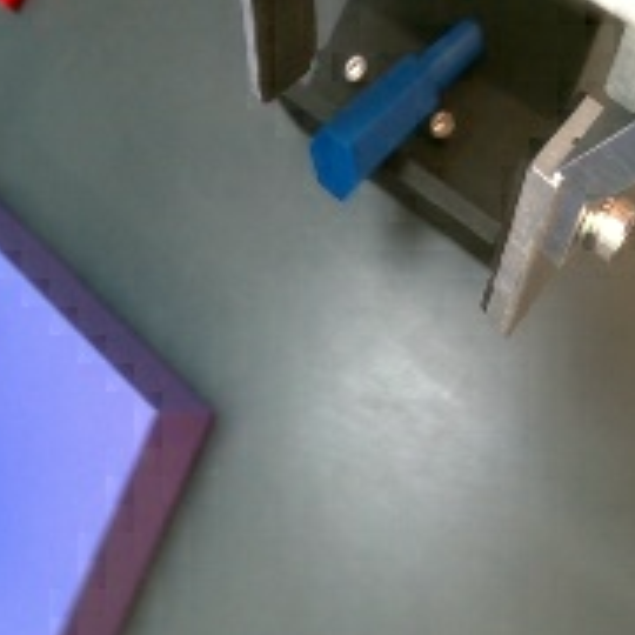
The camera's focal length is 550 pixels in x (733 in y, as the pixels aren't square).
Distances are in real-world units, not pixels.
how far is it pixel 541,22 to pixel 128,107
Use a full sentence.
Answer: The actual distance between pixel 541,22 and pixel 128,107 is close to 23.2 centimeters.
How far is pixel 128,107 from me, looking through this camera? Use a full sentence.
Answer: Pixel 128,107 has a depth from the camera of 33.0 centimeters.
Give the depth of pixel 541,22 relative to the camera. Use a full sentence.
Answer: Pixel 541,22 sits 22.6 centimeters from the camera.
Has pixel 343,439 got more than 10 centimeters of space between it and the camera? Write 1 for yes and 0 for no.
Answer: 1
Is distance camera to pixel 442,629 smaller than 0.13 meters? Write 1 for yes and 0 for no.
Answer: 0
